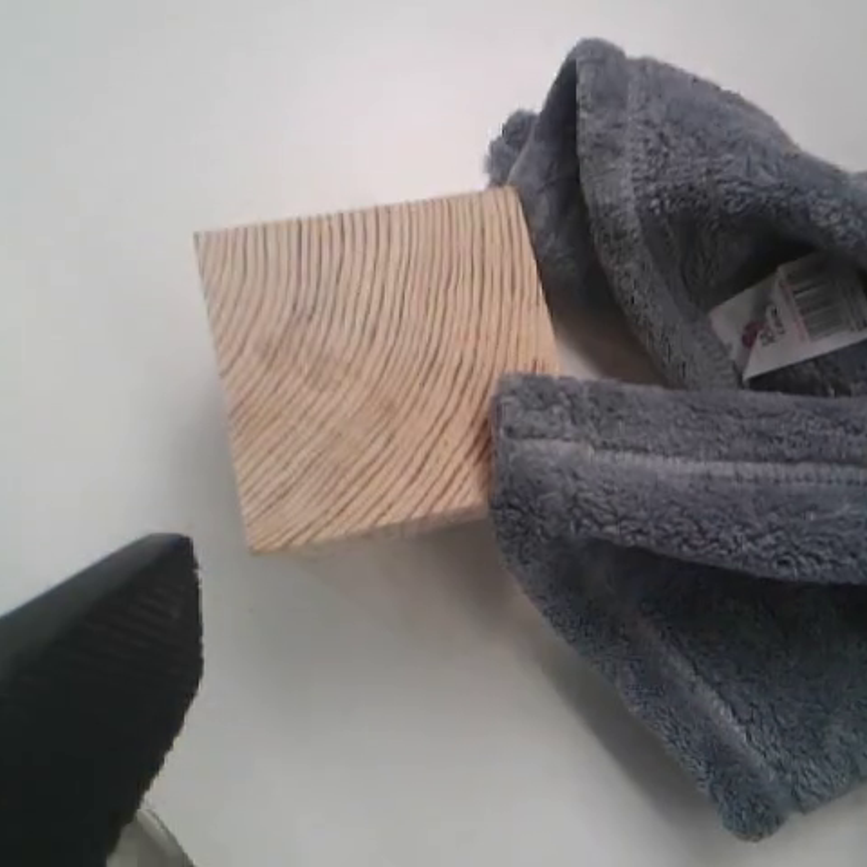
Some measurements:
Is more or less of the towel at (813,488) found on the photo's right half than on its left half?

more

To grab the wooden cube at (371,362), should the operator jog the gripper to the right or left, as seen in the camera image?

left

